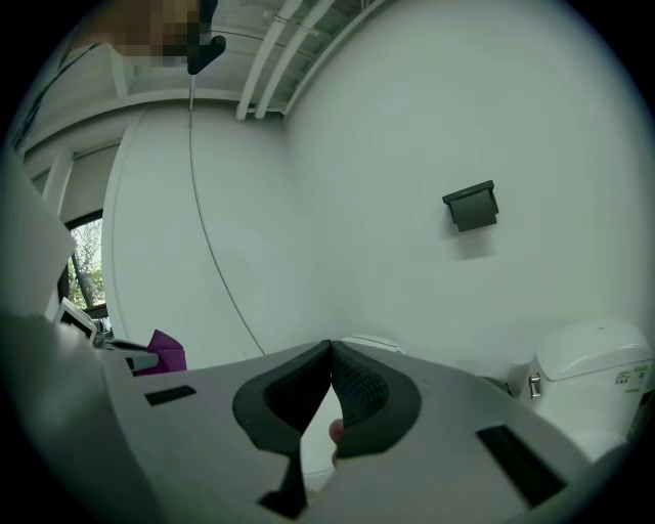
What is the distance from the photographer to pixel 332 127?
0.879m

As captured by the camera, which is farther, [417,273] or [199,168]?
[199,168]

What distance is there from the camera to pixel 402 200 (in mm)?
670

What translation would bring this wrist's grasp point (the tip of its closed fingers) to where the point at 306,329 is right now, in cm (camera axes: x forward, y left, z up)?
(106.4, 17.9, -47.1)

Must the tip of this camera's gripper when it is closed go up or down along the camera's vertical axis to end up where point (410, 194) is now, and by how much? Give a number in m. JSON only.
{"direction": "up", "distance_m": 0.368}

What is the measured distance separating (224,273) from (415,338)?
4.003 ft

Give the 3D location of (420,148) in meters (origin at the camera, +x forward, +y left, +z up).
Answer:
(0.541, -0.402, 0.510)

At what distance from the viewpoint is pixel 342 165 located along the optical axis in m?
0.899

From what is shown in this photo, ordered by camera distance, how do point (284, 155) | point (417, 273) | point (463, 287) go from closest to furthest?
point (463, 287)
point (417, 273)
point (284, 155)

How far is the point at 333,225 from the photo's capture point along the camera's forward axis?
1.073 meters

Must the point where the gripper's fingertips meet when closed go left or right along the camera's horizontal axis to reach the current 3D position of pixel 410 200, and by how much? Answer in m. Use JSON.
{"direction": "right", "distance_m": 0.380}

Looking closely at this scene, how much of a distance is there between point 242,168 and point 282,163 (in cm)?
40.1

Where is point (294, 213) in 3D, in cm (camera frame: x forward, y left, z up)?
(127.5, 30.5, 42.7)

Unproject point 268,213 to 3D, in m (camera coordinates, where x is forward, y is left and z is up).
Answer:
(1.141, 0.481, 0.392)

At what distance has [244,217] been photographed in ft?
3.377

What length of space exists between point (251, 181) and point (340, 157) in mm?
733

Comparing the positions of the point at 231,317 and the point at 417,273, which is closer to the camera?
the point at 417,273

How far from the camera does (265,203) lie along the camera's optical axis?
1.140 meters

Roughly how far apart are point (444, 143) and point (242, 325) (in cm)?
147.3

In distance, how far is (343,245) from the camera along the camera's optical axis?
3.400 ft

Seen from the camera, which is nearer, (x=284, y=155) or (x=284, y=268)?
(x=284, y=268)

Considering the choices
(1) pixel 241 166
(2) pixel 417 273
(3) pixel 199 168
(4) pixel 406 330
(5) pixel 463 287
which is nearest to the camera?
(5) pixel 463 287

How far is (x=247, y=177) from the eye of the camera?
42.39 inches

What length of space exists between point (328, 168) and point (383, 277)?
832 mm

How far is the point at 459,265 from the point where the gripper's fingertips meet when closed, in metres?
0.693

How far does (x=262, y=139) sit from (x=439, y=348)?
6.956 feet

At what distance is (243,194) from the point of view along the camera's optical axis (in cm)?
104.5
